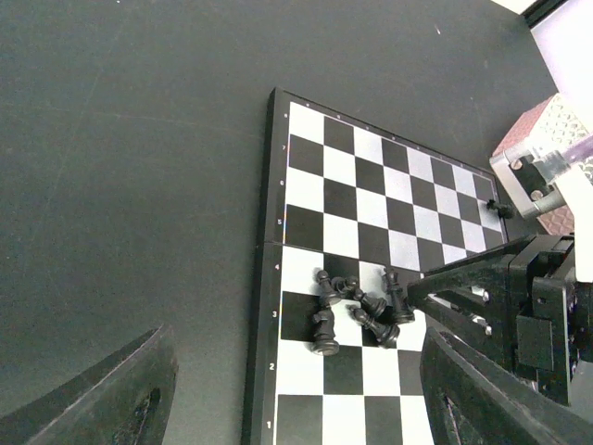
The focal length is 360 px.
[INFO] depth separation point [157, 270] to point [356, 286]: 0.045 m
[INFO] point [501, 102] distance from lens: 0.529 m
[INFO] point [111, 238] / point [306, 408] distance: 0.157 m
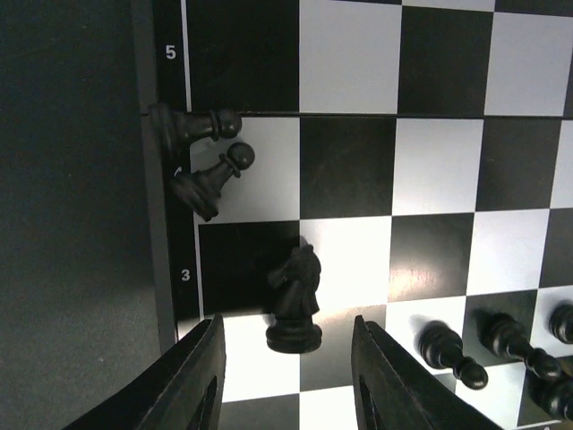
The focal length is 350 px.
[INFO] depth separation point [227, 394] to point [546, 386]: 0.023 m
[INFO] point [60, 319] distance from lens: 0.120 m
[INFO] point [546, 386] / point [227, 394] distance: 0.130 m
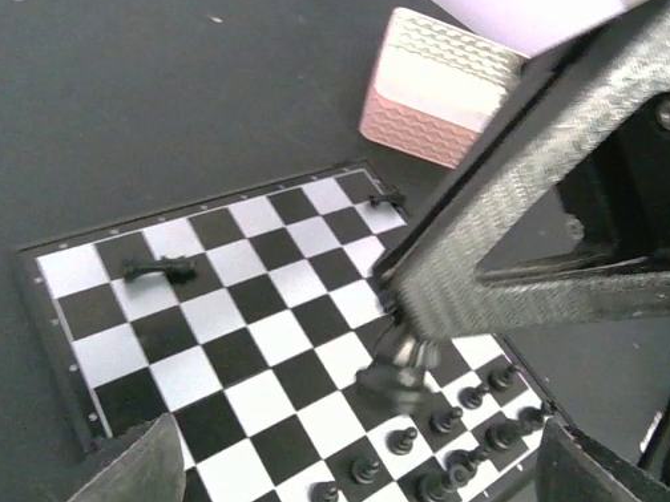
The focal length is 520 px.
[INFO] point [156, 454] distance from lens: 0.084 m
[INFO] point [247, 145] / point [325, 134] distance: 0.076 m
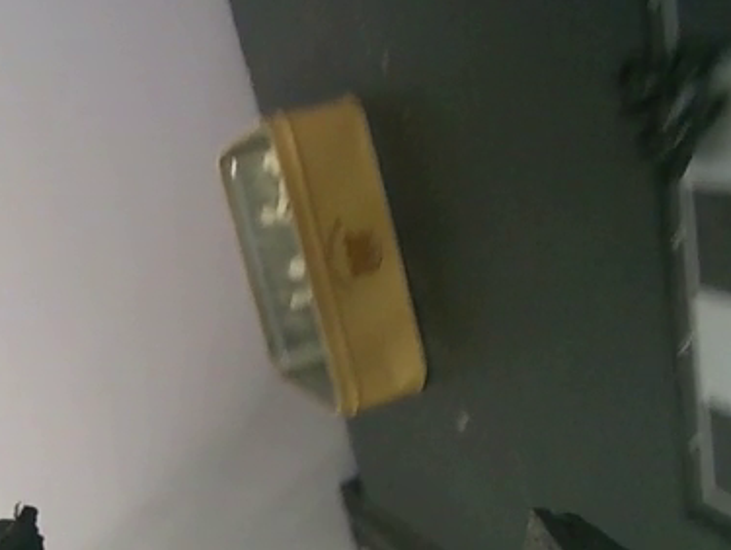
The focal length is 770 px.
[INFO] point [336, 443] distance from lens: 0.749 m
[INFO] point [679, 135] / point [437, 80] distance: 0.169 m
